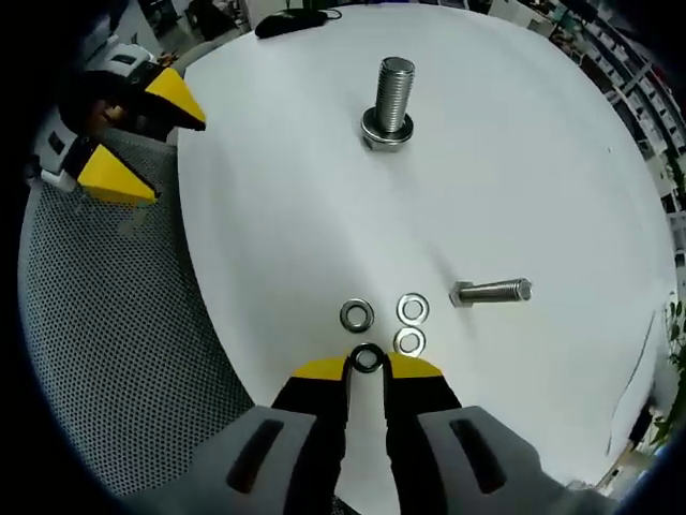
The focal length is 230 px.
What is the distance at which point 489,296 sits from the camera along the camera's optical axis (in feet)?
0.306

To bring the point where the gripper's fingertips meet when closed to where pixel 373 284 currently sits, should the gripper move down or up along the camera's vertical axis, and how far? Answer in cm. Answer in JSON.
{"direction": "up", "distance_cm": 3.8}

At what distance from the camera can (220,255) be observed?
13.5 centimetres

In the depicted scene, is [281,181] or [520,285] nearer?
[520,285]

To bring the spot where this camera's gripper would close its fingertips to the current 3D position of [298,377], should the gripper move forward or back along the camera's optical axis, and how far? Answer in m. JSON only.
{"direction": "back", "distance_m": 0.048}

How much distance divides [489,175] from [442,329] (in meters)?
0.121

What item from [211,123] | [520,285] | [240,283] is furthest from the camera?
[211,123]

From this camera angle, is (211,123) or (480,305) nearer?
(480,305)

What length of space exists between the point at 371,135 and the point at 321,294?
0.107 meters

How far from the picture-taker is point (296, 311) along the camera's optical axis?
0.423 ft

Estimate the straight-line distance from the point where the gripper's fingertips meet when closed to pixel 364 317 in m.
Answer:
0.021

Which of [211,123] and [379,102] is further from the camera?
[211,123]

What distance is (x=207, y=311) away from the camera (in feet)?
0.423

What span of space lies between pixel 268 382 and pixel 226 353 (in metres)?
0.034

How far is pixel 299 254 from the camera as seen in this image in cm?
13.5

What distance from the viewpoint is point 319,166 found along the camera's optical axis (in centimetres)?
14.7

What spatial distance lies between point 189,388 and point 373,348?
0.138m

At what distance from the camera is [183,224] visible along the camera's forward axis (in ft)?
0.477

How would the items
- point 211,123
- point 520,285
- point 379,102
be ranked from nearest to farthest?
point 520,285
point 379,102
point 211,123

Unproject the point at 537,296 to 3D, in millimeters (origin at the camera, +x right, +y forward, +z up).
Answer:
(136, 129, -31)

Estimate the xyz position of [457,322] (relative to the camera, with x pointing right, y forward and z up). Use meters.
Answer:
(0.062, 0.127, -0.041)

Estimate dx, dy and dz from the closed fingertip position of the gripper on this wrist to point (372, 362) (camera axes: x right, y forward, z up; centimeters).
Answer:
(-0.2, -0.5, -0.7)

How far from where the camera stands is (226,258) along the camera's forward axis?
13.5 cm

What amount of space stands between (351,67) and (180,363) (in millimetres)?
304

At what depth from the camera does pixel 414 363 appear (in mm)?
90

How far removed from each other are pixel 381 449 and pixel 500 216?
184mm

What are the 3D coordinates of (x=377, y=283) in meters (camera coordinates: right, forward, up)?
(0.012, 0.132, -0.016)
